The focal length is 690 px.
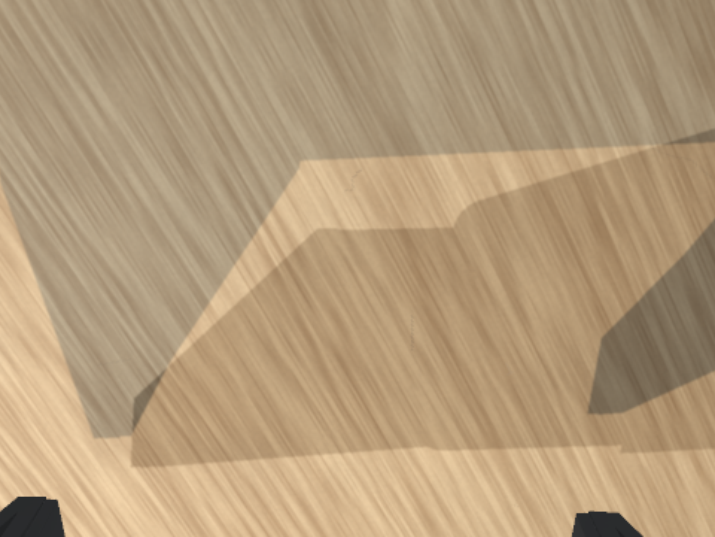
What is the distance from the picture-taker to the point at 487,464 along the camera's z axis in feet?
0.422

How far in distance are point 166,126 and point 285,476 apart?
0.216 ft

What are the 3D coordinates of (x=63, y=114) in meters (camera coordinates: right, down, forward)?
(-0.047, -0.025, 0.107)

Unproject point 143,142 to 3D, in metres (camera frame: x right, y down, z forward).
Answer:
(-0.035, -0.020, 0.109)

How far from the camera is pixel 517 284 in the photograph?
120 millimetres

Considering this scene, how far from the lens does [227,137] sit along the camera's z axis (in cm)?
11.0

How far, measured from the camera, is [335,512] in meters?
0.128

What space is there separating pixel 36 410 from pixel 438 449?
2.86 inches

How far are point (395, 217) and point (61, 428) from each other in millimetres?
70

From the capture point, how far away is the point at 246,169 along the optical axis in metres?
0.112

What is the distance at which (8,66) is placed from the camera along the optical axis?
4.13 inches

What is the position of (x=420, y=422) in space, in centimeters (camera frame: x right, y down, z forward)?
(1.1, 2.8, 12.5)

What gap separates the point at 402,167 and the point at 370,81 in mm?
15

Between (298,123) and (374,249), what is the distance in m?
0.025

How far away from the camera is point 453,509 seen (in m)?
0.130

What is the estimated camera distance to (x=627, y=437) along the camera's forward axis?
12.9cm

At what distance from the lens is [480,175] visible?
0.115 m

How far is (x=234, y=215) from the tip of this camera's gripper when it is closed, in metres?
0.052

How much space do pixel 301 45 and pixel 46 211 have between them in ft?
0.163
